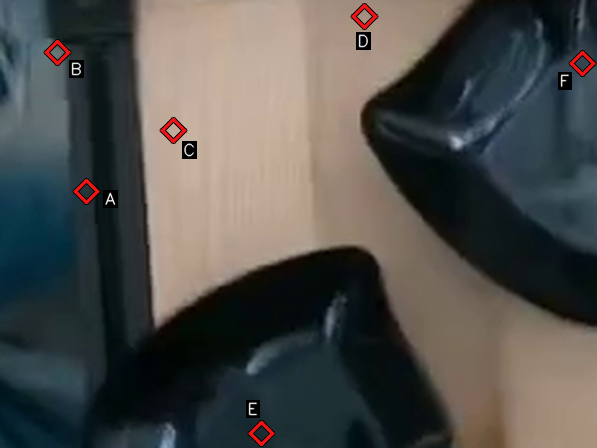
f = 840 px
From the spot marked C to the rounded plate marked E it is 8.3 centimeters.
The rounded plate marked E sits 20.0 centimeters from the camera.
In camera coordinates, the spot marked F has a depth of 18.3 centimeters.
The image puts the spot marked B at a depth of 24.9 centimeters.
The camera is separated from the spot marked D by 22.4 centimeters.
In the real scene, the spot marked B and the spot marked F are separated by 14.0 centimeters, point to point.
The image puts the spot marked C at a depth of 23.4 centimeters.
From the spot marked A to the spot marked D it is 8.6 centimeters.
